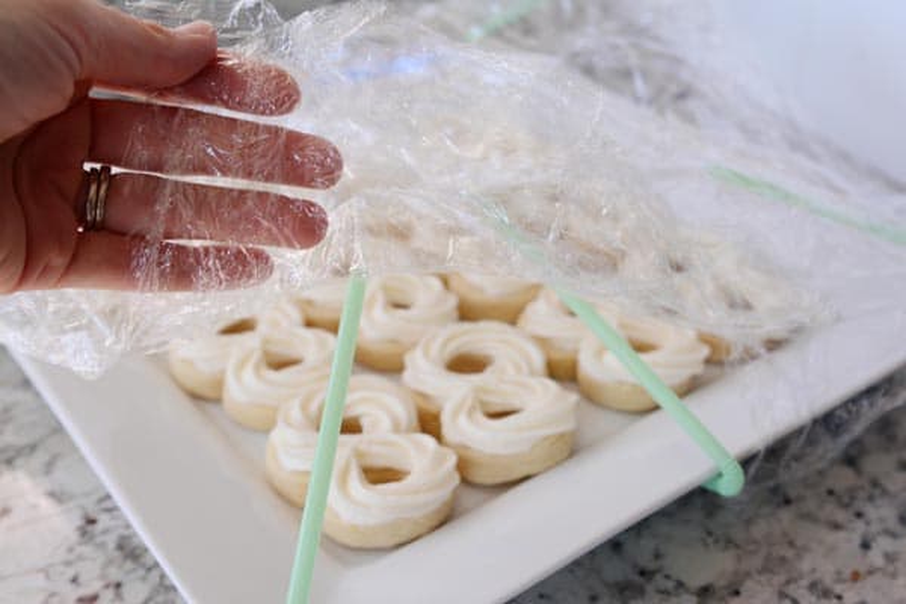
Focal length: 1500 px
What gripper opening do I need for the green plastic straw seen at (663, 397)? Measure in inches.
0.3 inches
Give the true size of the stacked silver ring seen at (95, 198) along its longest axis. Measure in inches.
0.8 inches
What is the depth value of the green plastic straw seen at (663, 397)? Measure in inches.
19.7 inches
